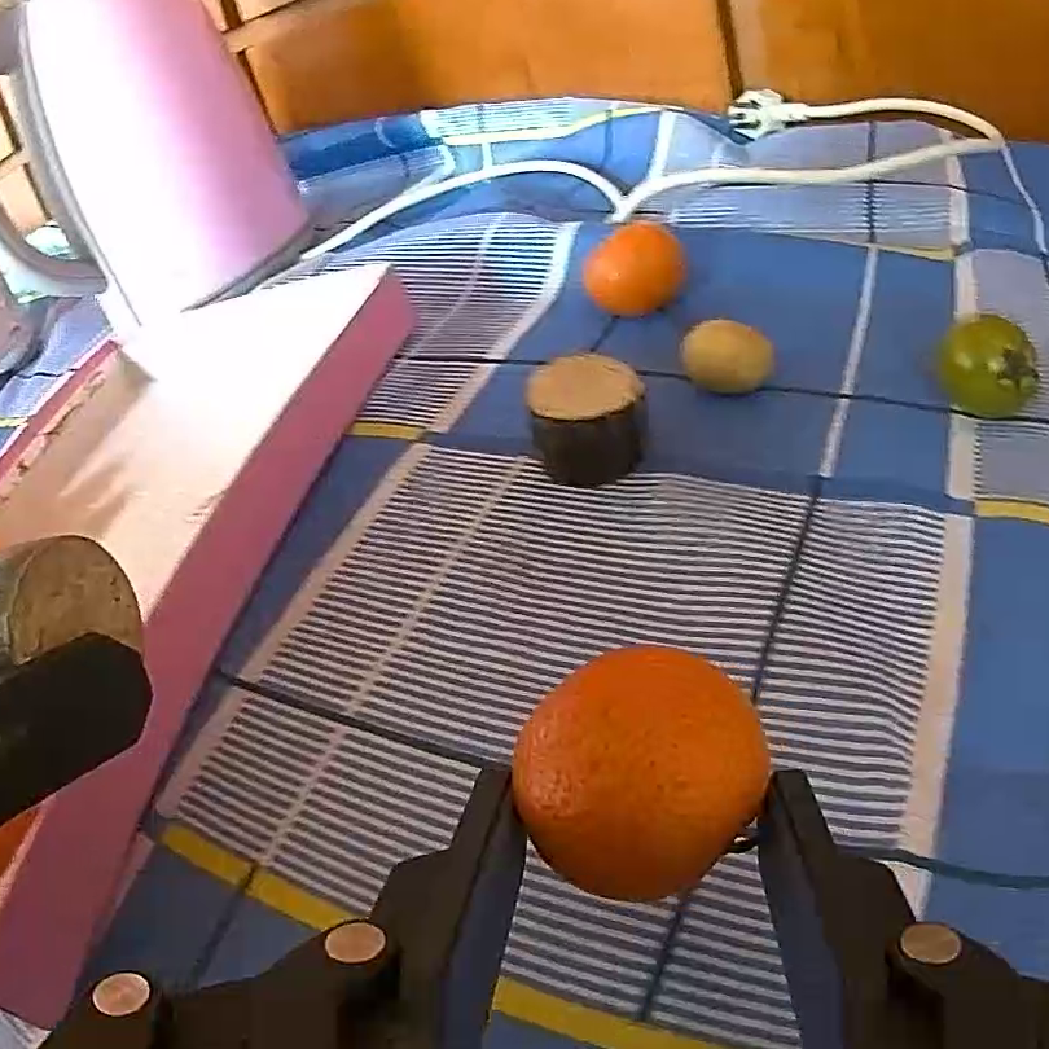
Prompt: How wide does the hand have to open to take the large orange at 639,763?
Response: 0.04 m.

Prompt: Can you measure the yellowish fruit at 724,354 to the green tomato at 983,354?
Response: 0.08 m.

